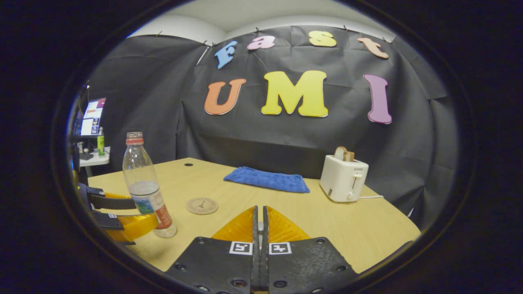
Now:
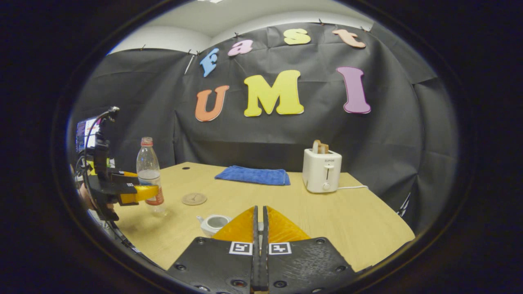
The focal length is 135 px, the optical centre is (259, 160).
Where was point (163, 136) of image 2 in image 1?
[166, 127]
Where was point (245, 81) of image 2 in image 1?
[265, 76]
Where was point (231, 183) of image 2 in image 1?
[244, 187]
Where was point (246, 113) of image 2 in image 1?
[263, 110]
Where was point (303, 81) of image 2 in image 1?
[329, 84]
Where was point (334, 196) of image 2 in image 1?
[355, 206]
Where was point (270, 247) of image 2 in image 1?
on the gripper
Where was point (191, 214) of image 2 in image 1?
[200, 225]
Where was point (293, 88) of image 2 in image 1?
[319, 90]
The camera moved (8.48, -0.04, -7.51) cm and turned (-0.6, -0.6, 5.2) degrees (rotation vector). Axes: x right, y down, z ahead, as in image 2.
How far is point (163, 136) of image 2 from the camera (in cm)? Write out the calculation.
Same point in image 1: (166, 127)
Lens distortion: too large to triangulate
Depth ≈ 106.0 cm
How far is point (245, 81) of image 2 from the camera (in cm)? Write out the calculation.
Same point in image 1: (265, 76)
Lens distortion: too large to triangulate
Depth ≈ 76.3 cm
